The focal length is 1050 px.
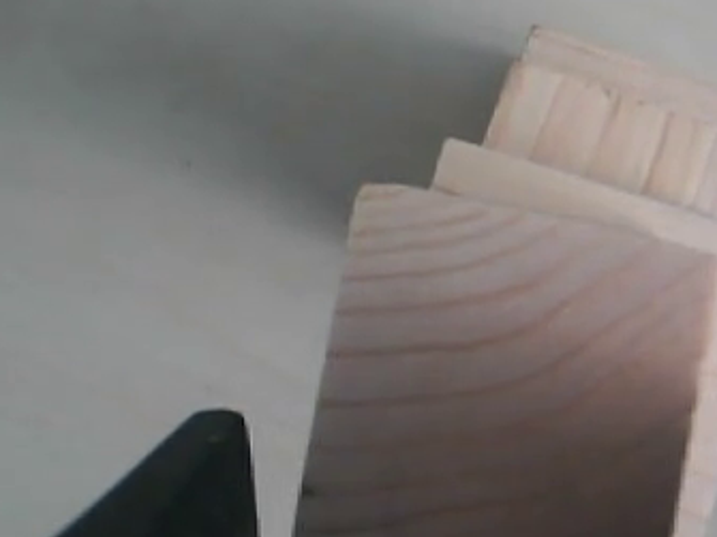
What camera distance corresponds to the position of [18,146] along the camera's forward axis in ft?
1.169

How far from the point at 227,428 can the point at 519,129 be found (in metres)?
0.099

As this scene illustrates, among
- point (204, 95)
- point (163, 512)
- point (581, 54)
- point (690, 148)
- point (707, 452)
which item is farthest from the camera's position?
point (204, 95)

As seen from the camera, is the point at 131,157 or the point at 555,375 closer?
the point at 555,375

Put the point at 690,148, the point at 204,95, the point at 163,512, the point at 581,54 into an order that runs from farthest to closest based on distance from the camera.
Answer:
1. the point at 204,95
2. the point at 581,54
3. the point at 690,148
4. the point at 163,512

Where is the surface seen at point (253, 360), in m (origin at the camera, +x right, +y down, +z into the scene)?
(-0.033, 0.029, 0.348)

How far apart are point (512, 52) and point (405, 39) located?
0.034 metres

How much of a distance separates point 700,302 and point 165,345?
26.7 cm

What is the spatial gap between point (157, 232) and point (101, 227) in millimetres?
18

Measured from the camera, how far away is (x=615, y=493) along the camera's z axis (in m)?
0.106

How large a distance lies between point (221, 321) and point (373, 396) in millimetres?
242

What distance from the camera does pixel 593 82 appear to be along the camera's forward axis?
0.628 ft

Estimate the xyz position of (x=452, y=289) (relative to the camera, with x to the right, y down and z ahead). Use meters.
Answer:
(0.010, 0.002, 0.109)

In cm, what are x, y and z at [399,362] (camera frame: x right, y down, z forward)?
(0.4, 1.0, 11.0)

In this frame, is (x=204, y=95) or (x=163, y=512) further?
(x=204, y=95)

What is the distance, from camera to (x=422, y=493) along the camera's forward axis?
0.361ft

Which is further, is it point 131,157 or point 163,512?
point 131,157

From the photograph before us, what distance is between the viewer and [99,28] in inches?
13.72

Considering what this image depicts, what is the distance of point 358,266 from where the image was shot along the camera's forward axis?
0.112 meters

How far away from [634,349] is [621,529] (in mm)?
18

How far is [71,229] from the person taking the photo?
13.99 inches

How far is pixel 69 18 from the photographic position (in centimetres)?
35.0

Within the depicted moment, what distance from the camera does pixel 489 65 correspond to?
32.8 centimetres
